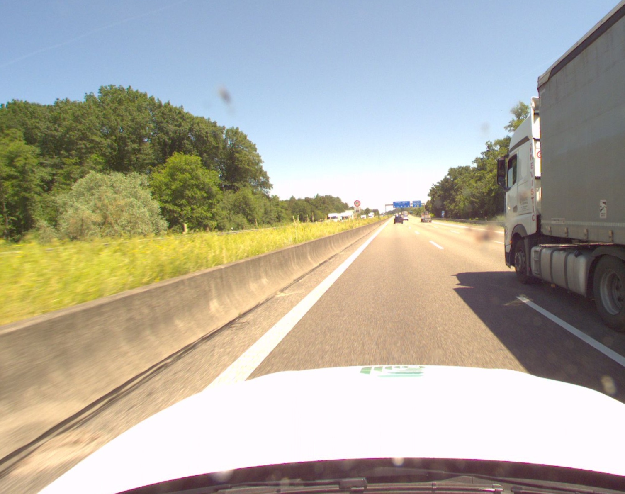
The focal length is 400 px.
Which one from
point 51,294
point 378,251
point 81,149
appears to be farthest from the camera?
point 81,149

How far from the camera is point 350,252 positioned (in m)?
18.5

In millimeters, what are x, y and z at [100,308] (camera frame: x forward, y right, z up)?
(4058, -1806, -516)

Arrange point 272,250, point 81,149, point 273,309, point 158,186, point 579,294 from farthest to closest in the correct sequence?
point 81,149, point 158,186, point 272,250, point 273,309, point 579,294

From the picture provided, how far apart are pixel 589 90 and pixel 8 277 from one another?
24.0ft

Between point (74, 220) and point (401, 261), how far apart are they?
4126 centimetres

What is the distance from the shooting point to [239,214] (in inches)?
3276

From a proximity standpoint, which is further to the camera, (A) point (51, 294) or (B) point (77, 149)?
(B) point (77, 149)

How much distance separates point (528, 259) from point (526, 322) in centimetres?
316

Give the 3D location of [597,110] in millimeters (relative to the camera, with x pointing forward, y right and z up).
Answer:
(4725, 3874, 1814)

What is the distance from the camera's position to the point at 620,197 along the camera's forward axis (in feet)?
14.1

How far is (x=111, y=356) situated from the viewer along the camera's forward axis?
4.08m

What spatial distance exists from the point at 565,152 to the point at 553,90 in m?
1.23

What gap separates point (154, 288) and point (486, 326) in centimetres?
413

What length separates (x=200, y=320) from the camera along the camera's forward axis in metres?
5.71

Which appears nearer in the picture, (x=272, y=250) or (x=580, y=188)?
(x=580, y=188)

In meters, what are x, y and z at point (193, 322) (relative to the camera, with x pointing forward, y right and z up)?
(5.52, -1.41, -0.90)

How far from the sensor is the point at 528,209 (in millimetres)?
7658

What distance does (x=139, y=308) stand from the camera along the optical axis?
4.56 metres

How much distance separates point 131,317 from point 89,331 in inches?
23.6

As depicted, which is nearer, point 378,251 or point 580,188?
point 580,188

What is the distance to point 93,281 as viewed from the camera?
4702 millimetres

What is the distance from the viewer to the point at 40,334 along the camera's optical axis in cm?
347
